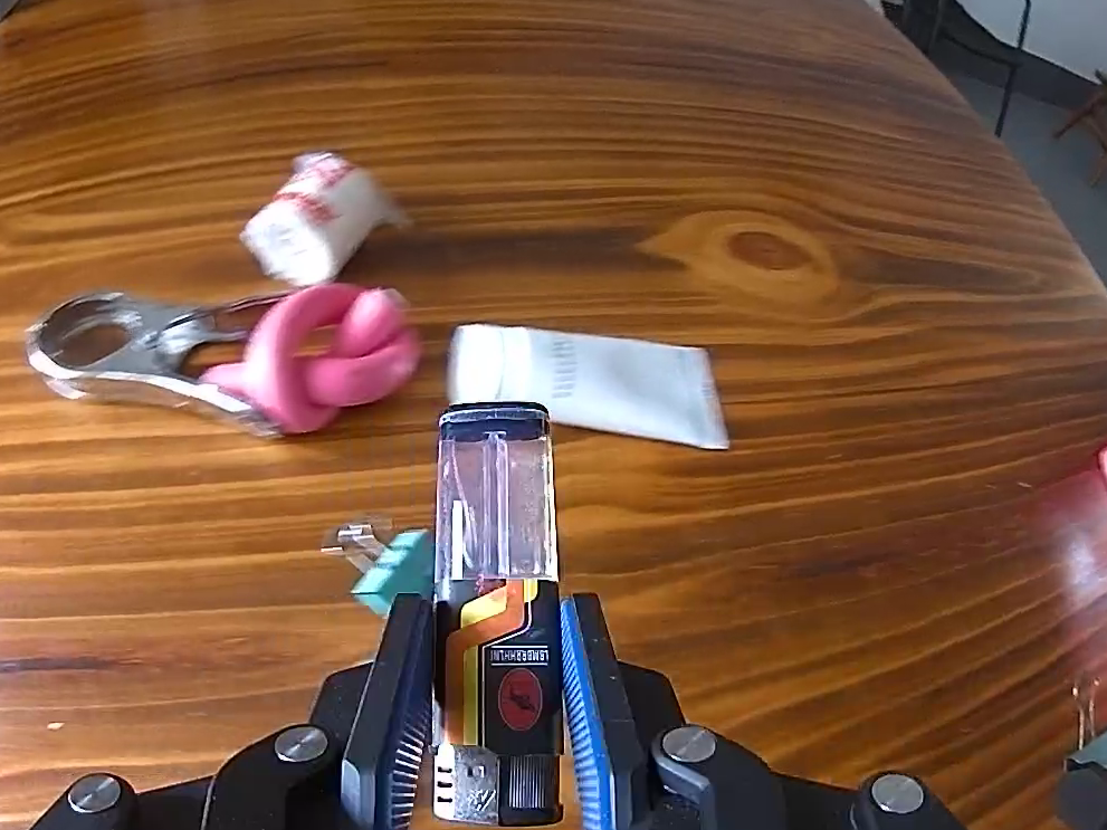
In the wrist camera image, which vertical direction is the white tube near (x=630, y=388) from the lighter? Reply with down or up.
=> up
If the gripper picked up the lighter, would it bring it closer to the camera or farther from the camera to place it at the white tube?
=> farther
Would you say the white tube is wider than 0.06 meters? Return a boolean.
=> false
